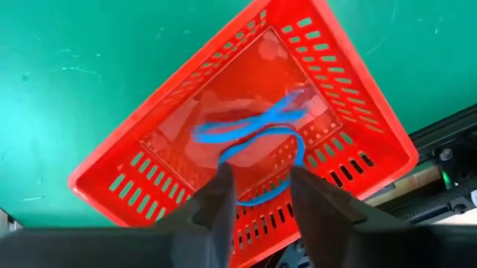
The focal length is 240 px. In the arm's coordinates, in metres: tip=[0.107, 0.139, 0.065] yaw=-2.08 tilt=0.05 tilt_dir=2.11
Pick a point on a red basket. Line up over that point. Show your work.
Red basket: at (282, 47)
Going straight down, the gripper lands at: (258, 124)
Error right in the image ≈ 0.014 m
Error up in the image ≈ 0.051 m
Image right, in the arm's axes = (cos(yaw), sin(yaw)) = (cos(-2.08), sin(-2.08)) = (-0.487, -0.873)
Image up, in the arm's axes = (-sin(yaw), cos(yaw)) = (0.873, -0.487)
Move = error right · image right + error up · image up = 0.014 · (-0.487, -0.873) + 0.051 · (0.873, -0.487) = (0.038, -0.037) m
Target = tip + move = (0.107, 0.139) + (0.038, -0.037) = (0.145, 0.102) m
Length of the move = √(0.038² + (-0.037)²) = 0.053 m
Lined up already (within 0.02 m)? 0.053 ≥ 0.02, so no
